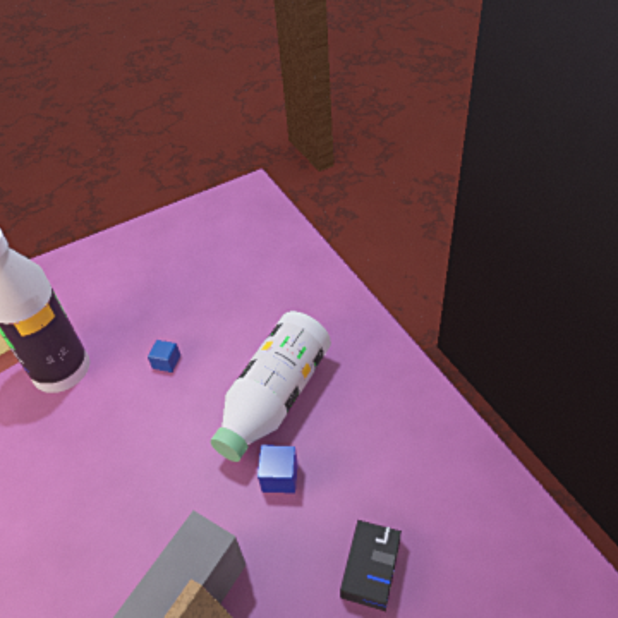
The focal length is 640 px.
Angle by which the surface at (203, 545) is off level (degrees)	0
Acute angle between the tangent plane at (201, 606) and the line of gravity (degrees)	26
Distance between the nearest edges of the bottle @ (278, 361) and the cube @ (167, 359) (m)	0.08
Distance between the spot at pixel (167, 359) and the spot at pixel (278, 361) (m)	0.12
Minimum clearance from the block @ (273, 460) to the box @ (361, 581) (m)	0.06
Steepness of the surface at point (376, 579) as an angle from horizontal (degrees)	0
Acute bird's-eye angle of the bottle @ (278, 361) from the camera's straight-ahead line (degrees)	33
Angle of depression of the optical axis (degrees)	48
